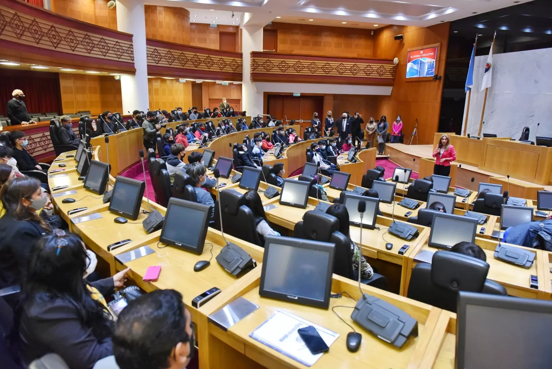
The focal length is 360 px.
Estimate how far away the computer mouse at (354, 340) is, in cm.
167.6
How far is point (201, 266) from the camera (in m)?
2.44
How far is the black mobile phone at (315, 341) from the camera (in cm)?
169.7
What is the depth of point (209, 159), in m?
6.81
